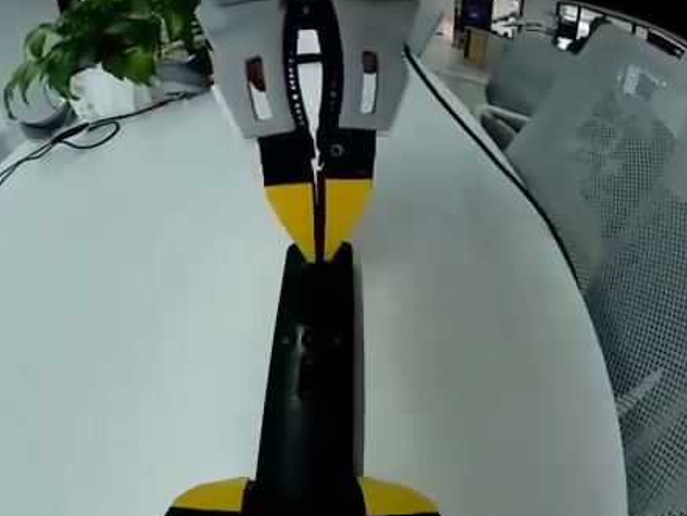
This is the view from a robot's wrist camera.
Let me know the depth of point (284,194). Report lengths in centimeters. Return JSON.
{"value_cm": 14.6}

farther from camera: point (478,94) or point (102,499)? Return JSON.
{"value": "point (478,94)"}

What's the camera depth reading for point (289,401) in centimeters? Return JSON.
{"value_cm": 12.8}

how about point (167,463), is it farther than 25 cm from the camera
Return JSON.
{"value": false}

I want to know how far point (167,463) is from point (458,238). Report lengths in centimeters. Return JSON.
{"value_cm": 22.0}

